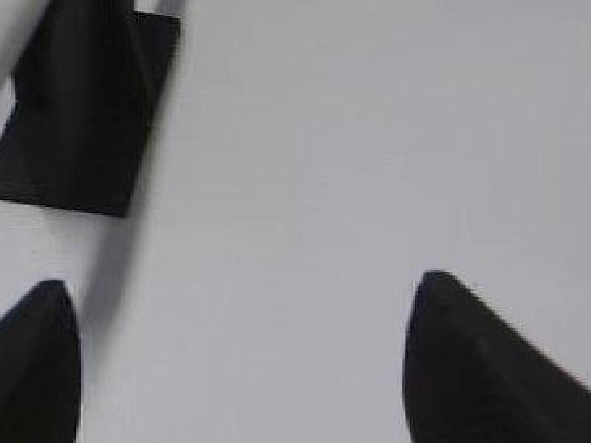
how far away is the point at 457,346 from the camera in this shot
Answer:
Roughly 10.0 cm.
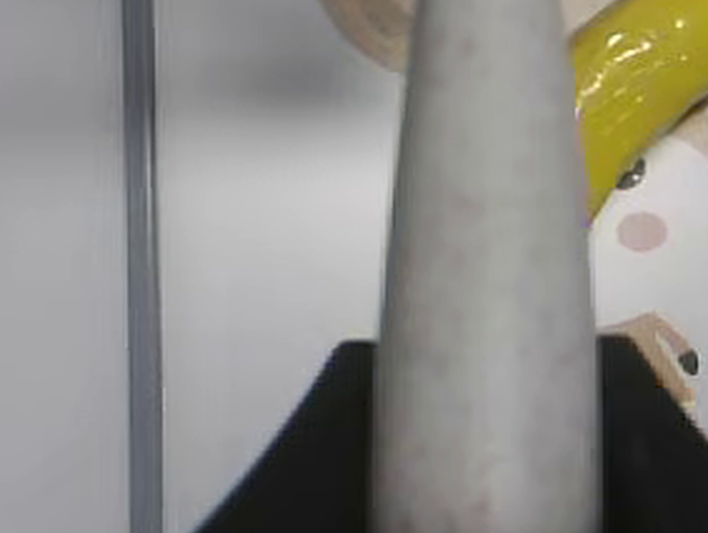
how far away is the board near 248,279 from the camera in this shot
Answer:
Roughly 32.7 cm.
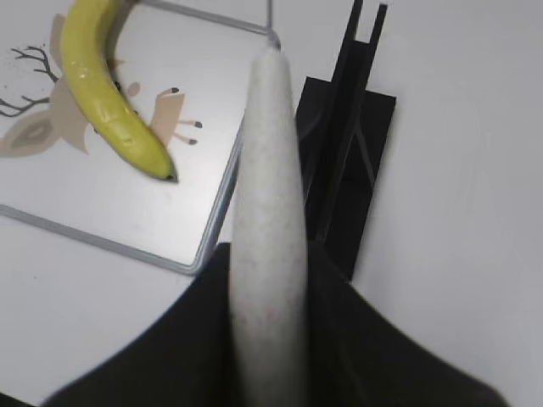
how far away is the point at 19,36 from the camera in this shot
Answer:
Roughly 38.7 cm.
